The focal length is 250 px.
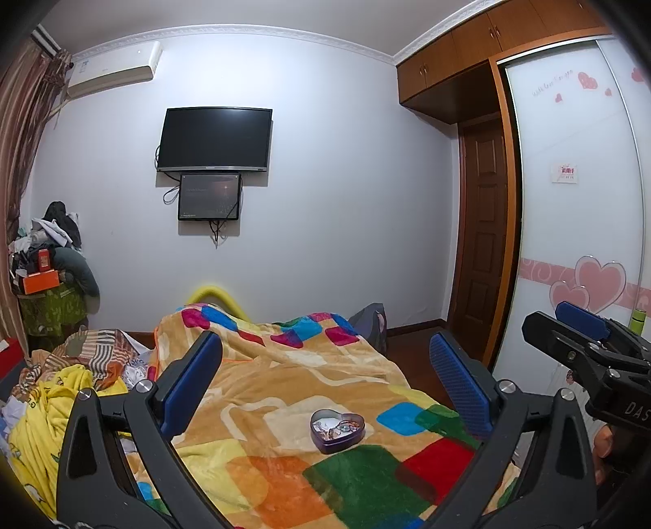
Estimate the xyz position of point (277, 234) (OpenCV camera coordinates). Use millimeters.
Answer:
(-317, -181, 1615)

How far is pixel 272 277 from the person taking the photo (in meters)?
1.65

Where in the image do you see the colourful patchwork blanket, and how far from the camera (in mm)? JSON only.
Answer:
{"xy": [285, 391], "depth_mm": 496}

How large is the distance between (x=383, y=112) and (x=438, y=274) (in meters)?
1.52

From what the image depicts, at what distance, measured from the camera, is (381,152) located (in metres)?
1.78

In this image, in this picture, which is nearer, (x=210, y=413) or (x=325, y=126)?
(x=210, y=413)

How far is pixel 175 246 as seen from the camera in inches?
54.69

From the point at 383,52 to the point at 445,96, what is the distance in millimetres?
700

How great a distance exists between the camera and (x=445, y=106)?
163.0 cm

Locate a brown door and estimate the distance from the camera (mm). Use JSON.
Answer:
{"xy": [484, 261], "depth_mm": 1794}

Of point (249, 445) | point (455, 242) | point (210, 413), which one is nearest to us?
point (249, 445)

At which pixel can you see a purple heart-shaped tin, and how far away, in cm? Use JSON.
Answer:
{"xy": [337, 430], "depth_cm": 37.8}

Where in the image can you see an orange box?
(41, 281)

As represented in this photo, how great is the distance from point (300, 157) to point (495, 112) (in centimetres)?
169.2

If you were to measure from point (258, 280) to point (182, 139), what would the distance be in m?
1.06

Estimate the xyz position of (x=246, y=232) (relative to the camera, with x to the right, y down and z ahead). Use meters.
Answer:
(-0.508, -0.193, 1.543)

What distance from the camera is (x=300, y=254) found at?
169.1 centimetres

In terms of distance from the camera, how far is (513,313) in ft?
3.31

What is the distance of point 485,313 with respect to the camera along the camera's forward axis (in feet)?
5.77

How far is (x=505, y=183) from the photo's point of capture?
5.029ft

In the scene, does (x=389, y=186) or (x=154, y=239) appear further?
(x=389, y=186)
